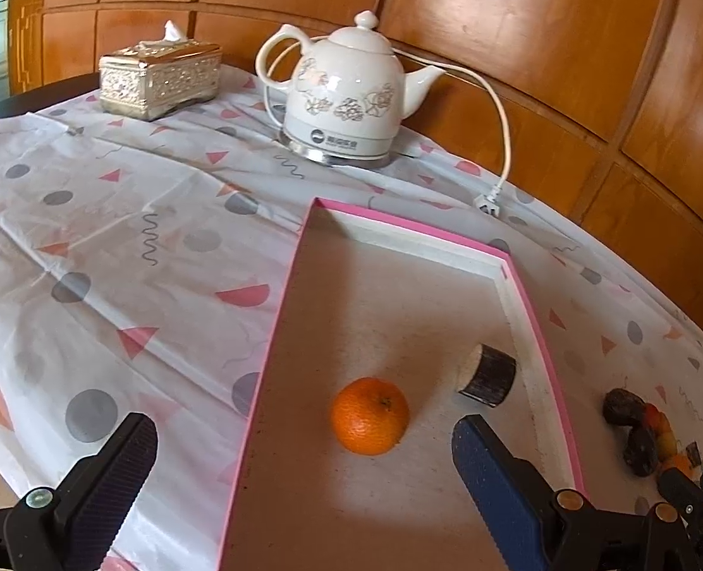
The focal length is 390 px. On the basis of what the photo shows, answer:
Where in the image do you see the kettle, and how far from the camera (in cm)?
(344, 99), 40.8 cm

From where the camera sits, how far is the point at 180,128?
444mm

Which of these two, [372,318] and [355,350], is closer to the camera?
[355,350]

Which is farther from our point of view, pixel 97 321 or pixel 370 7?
pixel 370 7

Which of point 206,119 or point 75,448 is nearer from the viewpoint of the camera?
point 75,448

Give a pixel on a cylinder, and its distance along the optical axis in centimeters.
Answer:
(487,376), 21.8 centimeters

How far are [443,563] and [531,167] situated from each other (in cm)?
51.7

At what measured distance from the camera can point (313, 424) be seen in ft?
0.639

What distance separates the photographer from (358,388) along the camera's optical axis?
18.2 centimetres

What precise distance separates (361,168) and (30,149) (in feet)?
1.373

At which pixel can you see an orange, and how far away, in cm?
(370, 415), 17.2 cm

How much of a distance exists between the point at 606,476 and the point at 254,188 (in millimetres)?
400

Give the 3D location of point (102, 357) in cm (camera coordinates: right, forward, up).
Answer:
(-13.9, 18.4, -4.0)

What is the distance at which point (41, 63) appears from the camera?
2.695 ft

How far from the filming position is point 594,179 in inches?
18.51

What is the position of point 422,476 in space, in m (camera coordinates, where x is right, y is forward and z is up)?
(0.041, 0.188, -0.101)

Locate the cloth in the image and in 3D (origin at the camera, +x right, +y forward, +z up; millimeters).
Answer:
(85,257), at (-194, 237, 23)

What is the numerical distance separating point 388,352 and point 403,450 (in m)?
0.070

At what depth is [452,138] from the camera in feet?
1.769

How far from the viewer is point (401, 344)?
257 millimetres

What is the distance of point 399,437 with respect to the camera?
0.581 ft

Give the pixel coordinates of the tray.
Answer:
(423,319)

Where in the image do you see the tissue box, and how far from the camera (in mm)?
[162,78], 436 mm
